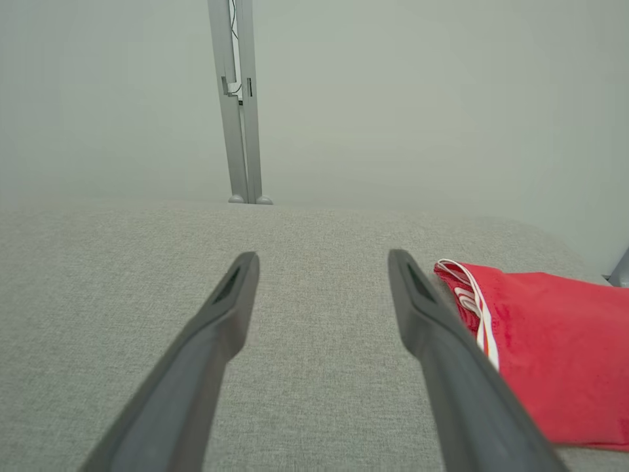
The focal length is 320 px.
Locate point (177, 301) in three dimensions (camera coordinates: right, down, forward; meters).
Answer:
(-0.123, 0.059, 0.290)

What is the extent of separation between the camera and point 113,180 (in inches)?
30.74

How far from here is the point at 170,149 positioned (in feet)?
2.396

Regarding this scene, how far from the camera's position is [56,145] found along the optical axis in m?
0.740

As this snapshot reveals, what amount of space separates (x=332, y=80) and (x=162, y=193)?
1.580ft

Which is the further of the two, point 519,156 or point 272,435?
point 519,156

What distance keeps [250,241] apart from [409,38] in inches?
19.44

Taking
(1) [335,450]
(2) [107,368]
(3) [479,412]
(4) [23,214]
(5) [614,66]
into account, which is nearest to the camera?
(3) [479,412]

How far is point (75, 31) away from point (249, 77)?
0.358 meters

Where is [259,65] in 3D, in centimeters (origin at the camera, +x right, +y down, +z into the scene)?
(-10.9, -33.5, 62.9)

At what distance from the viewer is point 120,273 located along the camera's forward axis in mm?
318

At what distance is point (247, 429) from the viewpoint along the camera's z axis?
0.674ft

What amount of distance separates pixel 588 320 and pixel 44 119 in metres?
1.010

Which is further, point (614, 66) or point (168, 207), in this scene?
point (614, 66)

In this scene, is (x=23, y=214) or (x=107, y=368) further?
(x=23, y=214)

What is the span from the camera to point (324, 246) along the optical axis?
1.240 feet

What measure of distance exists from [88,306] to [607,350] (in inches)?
16.68

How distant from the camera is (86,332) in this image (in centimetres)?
25.7

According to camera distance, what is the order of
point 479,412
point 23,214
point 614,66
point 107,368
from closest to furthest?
point 479,412 → point 107,368 → point 23,214 → point 614,66

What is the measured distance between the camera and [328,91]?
64.6 cm

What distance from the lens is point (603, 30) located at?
55.7cm

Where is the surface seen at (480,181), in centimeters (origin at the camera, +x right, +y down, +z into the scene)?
(37.2, -12.2, 72.3)

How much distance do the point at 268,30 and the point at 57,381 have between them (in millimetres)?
623
